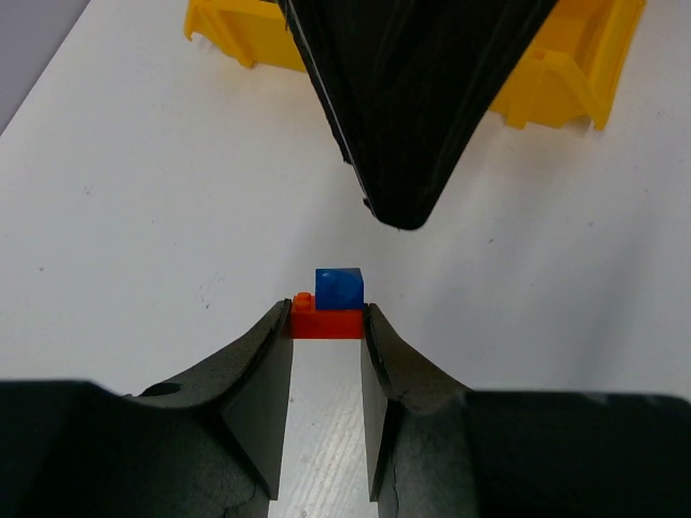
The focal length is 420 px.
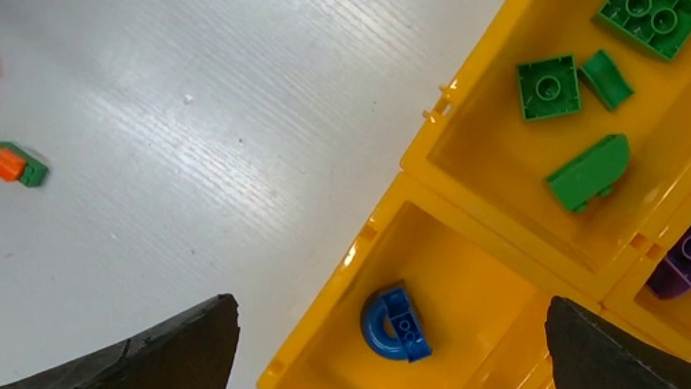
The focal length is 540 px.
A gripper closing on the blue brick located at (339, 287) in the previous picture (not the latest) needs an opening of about 16 millimeters.
